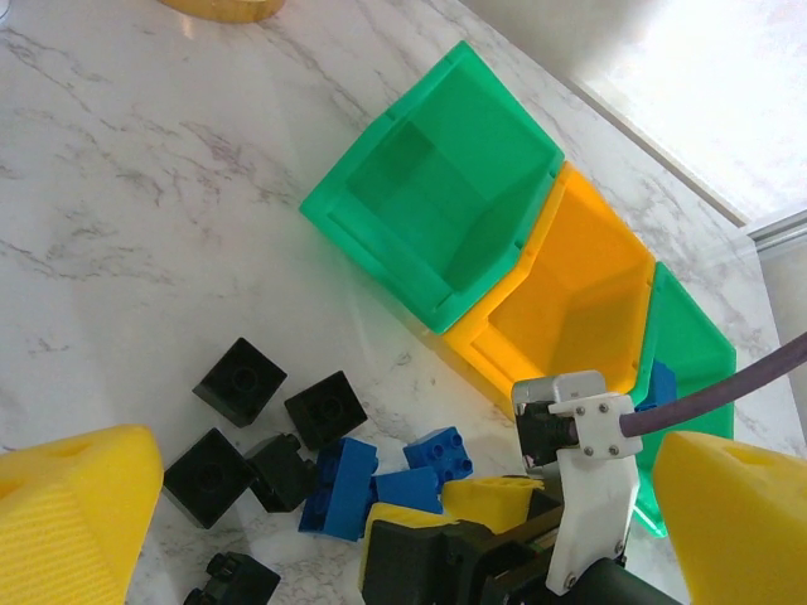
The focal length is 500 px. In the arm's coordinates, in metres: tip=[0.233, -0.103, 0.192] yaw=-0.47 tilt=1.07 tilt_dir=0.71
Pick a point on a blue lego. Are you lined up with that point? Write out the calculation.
Blue lego: at (334, 511)
Spot straight below the gripper: (196, 489)
Gap right in the picture ≈ 0.064 m
Gap up in the picture ≈ -0.007 m
Picture right, in the arm's axes = (cos(yaw), sin(yaw)) = (cos(-0.47), sin(-0.47)) = (0.892, -0.453)
Picture up, in the arm's axes = (-sin(yaw), cos(yaw)) = (0.453, 0.892)
Move = gap right × picture right + gap up × picture up = 0.064 × (0.892, -0.453) + (-0.007) × (0.453, 0.892) = (0.054, -0.035) m
New position = tip + move = (0.233, -0.103) + (0.054, -0.035) = (0.287, -0.138) m
Length of the move = √(0.054² + (-0.035)²) = 0.064 m
Lined up (within 0.02 m)? 0.064 ≥ 0.02, so no
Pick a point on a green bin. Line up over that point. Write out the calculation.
Green bin: at (433, 201)
Spot straight below the gripper: (196, 489)
Gap right in the picture ≈ 0.147 m
Gap up in the picture ≈ 0.227 m
Picture right, in the arm's axes = (cos(yaw), sin(yaw)) = (cos(-0.47), sin(-0.47)) = (0.892, -0.453)
Picture up, in the arm's axes = (-sin(yaw), cos(yaw)) = (0.453, 0.892)
Move = gap right × picture right + gap up × picture up = 0.147 × (0.892, -0.453) + 0.227 × (0.453, 0.892) = (0.234, 0.136) m
New position = tip + move = (0.233, -0.103) + (0.234, 0.136) = (0.467, 0.033) m
Length of the move = √(0.234² + 0.136²) = 0.271 m
Lined up before the move (within 0.02 m)? 0.271 ≥ 0.02, so no
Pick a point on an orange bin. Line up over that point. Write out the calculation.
Orange bin: at (568, 311)
Spot straight below the gripper: (196, 489)
Gap right in the picture ≈ 0.297 m
Gap up in the picture ≈ 0.166 m
Picture right, in the arm's axes = (cos(yaw), sin(yaw)) = (cos(-0.47), sin(-0.47)) = (0.892, -0.453)
Picture up, in the arm's axes = (-sin(yaw), cos(yaw)) = (0.453, 0.892)
Move = gap right × picture right + gap up × picture up = 0.297 × (0.892, -0.453) + 0.166 × (0.453, 0.892) = (0.340, 0.014) m
New position = tip + move = (0.233, -0.103) + (0.340, 0.014) = (0.573, -0.089) m
Length of the move = √(0.340² + 0.014²) = 0.340 m
Lined up before the move (within 0.02 m)? 0.340 ≥ 0.02, so no
